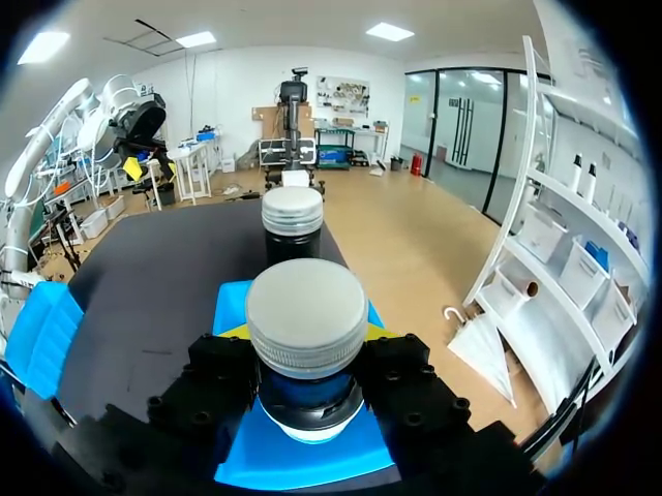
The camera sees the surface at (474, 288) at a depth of 113 cm.
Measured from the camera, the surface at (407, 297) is 136 cm away.
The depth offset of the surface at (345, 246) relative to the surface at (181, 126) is -130 cm.
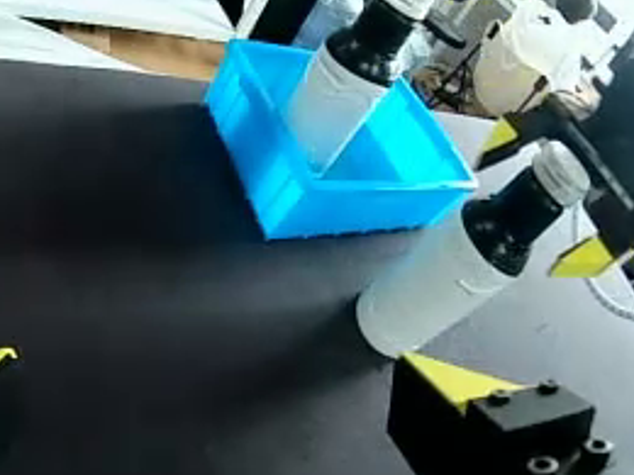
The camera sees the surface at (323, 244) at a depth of 43 cm.
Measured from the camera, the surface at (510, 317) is 53 cm away.
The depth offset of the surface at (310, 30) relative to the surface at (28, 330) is 180 cm.
